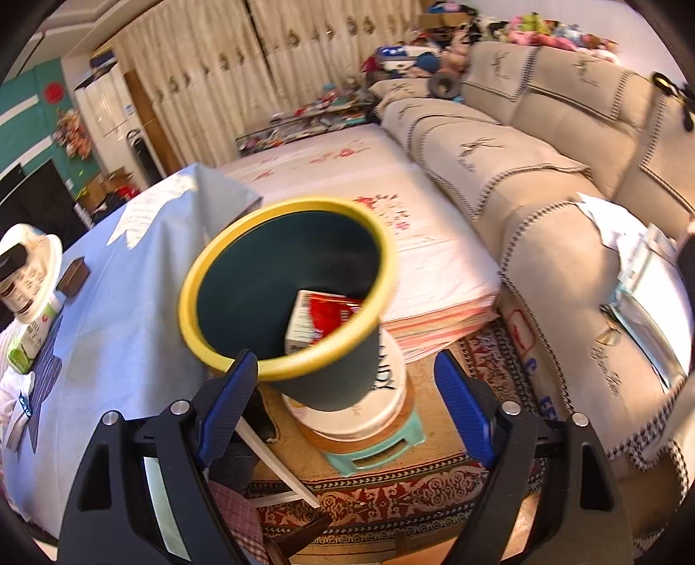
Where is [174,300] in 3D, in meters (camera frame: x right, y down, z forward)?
(-0.176, 0.017, 0.238)

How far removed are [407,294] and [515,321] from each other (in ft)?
1.208

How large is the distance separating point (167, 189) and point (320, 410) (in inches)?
17.26

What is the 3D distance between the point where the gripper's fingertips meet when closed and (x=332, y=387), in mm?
169

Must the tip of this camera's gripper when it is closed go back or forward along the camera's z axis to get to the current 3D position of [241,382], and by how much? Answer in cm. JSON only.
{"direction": "back", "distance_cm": 3.7}

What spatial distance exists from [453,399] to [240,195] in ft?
1.583

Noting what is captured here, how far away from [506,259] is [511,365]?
14.69 inches

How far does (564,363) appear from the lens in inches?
16.44

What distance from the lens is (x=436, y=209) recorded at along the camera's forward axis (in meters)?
1.036

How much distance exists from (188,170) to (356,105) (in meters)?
2.174

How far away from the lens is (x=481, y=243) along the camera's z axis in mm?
860

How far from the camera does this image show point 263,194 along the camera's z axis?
4.785ft

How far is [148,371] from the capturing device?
6.07 inches

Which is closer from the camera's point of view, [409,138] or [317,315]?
[317,315]

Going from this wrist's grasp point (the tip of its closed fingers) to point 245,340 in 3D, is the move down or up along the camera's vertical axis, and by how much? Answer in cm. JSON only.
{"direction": "down", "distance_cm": 4.2}

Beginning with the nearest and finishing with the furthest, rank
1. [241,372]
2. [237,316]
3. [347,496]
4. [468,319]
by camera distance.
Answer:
[241,372], [237,316], [347,496], [468,319]

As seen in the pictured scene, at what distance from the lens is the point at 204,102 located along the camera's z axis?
1918 millimetres

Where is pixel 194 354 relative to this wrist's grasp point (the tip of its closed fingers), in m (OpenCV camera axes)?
(-0.135, 0.026, 0.078)

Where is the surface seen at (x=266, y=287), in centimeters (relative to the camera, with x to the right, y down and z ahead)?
(-11.6, 0.5, 38.3)

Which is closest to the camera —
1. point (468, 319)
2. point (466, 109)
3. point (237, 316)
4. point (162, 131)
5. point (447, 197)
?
point (237, 316)

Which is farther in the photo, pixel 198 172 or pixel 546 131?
pixel 546 131

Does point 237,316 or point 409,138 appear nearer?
point 237,316

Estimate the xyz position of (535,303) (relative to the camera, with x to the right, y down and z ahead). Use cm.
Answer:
(47.0, 4.7, 53.3)

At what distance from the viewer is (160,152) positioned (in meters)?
1.946

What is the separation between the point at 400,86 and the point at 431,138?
0.888 m

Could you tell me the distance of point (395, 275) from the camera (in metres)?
0.221

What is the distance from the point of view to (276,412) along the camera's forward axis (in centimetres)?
79.4
